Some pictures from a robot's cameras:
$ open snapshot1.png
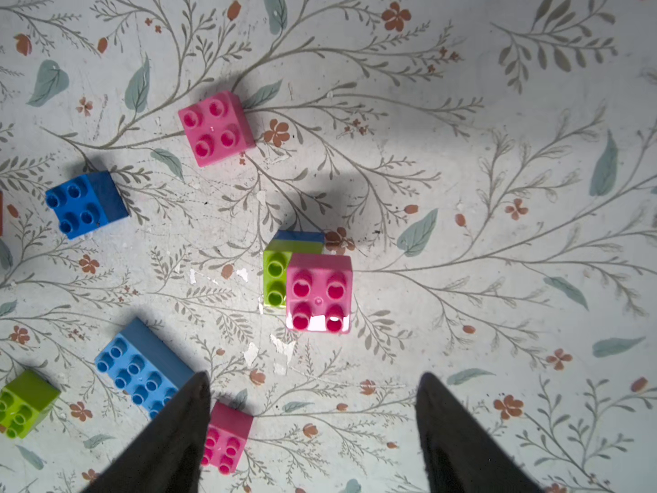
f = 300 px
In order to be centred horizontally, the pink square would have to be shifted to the right.
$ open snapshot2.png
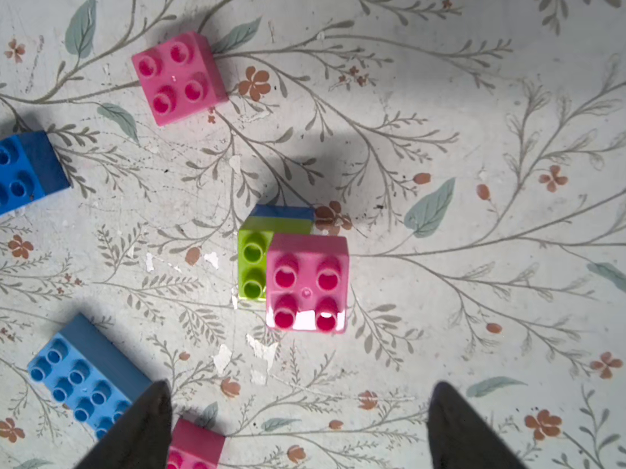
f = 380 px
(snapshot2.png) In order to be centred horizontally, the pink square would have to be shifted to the right.
